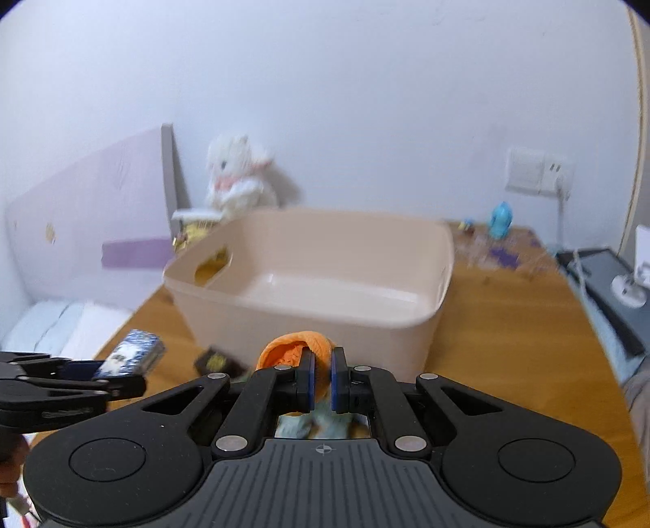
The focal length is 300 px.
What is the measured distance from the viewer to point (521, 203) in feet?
1.790

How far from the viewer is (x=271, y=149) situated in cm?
62.0

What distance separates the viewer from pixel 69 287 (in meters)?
0.952

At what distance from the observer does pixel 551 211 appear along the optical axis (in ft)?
1.738

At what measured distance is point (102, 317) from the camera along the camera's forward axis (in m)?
0.871

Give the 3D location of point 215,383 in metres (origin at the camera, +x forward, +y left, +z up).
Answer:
(0.083, 0.032, -0.029)

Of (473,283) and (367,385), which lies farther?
(473,283)

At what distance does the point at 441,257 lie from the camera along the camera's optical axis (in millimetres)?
316

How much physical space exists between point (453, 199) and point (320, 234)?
35.0cm

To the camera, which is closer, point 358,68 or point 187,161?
point 358,68

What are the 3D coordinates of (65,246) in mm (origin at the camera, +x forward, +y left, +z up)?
(845, 992, 152)

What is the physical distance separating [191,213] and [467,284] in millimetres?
493

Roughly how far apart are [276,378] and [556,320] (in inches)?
16.22

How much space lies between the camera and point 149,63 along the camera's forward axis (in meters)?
0.523

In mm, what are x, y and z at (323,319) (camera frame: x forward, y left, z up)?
(216, 0, -24)

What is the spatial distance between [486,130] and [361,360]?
53.5 cm

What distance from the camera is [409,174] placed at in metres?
0.583

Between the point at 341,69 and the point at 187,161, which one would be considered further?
the point at 187,161

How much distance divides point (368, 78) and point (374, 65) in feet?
0.106

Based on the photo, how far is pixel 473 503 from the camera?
37 millimetres

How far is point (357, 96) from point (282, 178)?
250mm

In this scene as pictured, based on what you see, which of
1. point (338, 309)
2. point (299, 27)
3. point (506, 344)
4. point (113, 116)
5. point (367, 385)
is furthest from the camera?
point (113, 116)

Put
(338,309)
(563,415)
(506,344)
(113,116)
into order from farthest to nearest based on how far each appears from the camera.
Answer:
(113,116), (338,309), (506,344), (563,415)
